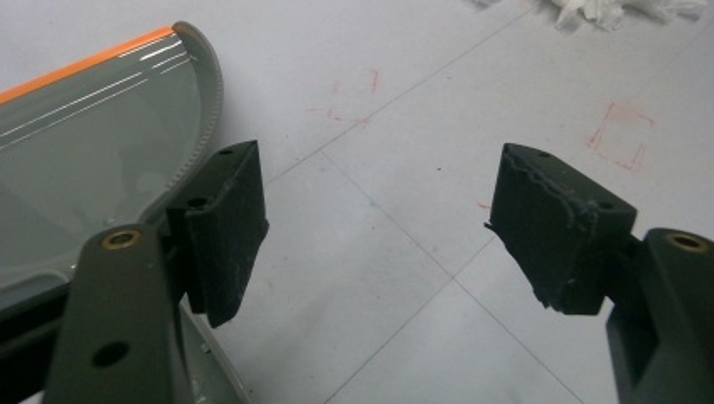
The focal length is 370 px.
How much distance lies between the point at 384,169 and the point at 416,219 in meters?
0.032

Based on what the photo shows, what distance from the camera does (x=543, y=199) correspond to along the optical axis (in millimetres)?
86

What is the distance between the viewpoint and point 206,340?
0.361 ft

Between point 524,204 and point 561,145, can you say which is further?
point 561,145

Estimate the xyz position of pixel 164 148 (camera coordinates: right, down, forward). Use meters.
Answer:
(-0.101, -0.028, 0.189)

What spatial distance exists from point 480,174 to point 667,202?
93 mm

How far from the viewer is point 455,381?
0.457 feet

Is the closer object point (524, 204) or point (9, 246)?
point (524, 204)

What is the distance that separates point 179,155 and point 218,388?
4.85 inches

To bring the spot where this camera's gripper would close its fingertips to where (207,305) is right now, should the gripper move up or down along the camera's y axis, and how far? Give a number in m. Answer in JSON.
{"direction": "down", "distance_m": 0.028}

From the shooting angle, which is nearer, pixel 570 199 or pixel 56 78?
pixel 570 199

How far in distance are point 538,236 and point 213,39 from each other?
231mm

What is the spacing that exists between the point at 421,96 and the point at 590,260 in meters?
0.156

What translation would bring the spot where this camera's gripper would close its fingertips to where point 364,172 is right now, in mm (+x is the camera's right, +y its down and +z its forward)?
(-1, -11, 79)

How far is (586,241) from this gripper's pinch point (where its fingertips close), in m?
0.055

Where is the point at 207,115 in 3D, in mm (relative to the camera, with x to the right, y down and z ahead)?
(-74, -43, 181)

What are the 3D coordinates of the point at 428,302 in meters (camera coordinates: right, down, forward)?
(0.030, 0.042, 0.155)

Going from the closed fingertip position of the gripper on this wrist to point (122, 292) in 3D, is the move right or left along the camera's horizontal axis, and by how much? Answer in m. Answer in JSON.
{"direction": "left", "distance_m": 0.045}

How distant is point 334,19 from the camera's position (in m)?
0.249

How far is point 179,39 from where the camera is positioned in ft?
0.742

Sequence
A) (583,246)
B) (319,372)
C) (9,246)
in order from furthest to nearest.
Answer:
(9,246)
(319,372)
(583,246)

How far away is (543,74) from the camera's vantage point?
22.5 centimetres

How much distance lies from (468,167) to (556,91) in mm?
84

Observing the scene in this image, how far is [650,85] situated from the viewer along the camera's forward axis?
0.727 feet

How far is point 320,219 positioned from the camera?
0.173 m

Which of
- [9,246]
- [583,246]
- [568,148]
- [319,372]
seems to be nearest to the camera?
[583,246]

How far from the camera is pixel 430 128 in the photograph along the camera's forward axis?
0.662 feet
